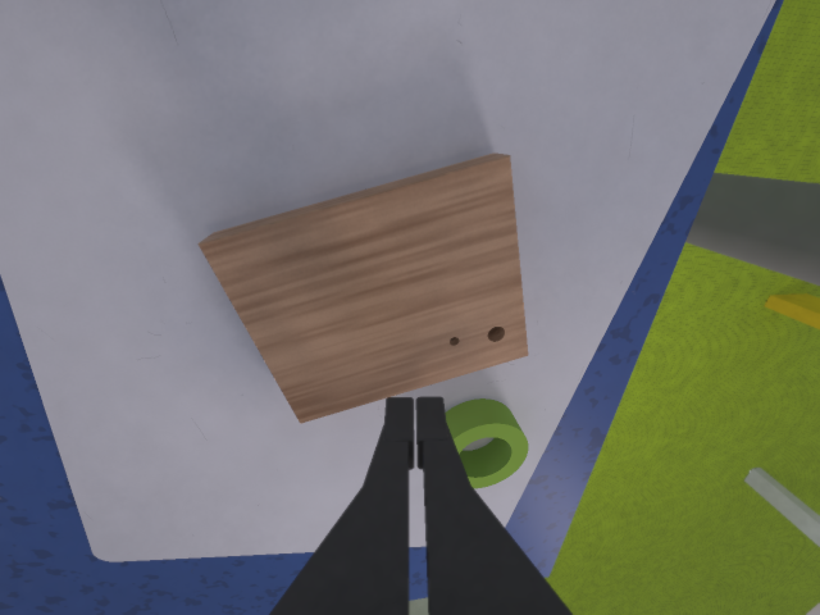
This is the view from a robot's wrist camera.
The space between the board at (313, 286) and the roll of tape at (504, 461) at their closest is 3.3 cm.
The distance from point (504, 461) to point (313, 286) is 14.9 cm.
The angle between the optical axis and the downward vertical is 28 deg.
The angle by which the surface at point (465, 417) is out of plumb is 0 deg.
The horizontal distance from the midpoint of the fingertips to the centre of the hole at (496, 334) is 4.5 cm.
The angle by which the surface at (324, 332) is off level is 0 deg.
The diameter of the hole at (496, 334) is 0.8 cm.
